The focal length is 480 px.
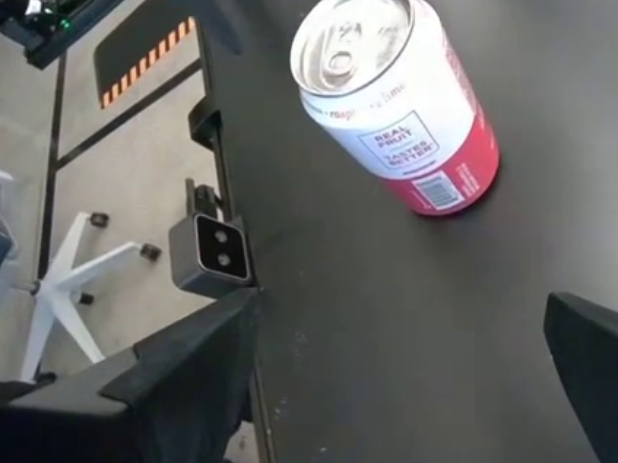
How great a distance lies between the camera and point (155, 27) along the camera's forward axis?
7.636 feet

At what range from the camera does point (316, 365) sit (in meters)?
0.28

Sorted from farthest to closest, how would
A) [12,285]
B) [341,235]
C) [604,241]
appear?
[12,285] → [341,235] → [604,241]

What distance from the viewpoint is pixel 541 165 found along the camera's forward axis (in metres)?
0.24

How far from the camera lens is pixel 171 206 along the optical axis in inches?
69.76

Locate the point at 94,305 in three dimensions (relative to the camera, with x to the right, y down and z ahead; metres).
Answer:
(-0.786, 0.275, 1.839)

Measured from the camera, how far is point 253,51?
16.66 inches

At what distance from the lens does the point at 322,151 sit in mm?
338

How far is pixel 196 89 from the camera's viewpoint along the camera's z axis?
76.45 inches

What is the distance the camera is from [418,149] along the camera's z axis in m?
0.20

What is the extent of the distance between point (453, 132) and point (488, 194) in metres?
0.07

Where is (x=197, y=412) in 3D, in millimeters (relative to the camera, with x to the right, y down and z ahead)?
(-17, 28, 77)

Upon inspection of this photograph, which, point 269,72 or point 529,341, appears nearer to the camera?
point 529,341

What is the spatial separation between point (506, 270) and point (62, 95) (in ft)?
9.49

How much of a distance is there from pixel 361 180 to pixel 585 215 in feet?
0.45

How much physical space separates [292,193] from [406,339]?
0.450 feet

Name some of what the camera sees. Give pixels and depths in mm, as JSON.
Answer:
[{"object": "can", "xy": [393, 97], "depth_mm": 177}]

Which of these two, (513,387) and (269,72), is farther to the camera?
(269,72)
